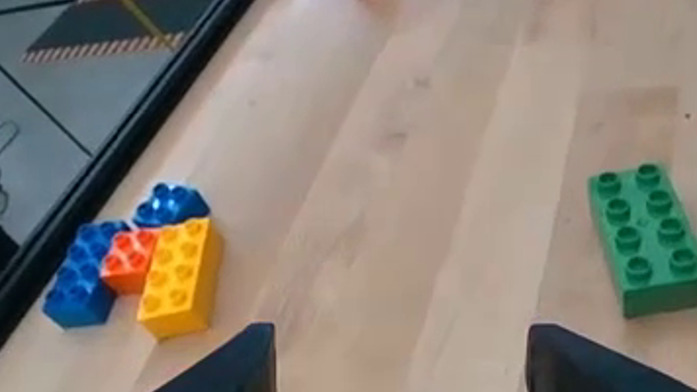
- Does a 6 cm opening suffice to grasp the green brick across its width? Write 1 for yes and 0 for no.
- 1
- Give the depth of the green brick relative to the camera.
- 25.0 cm
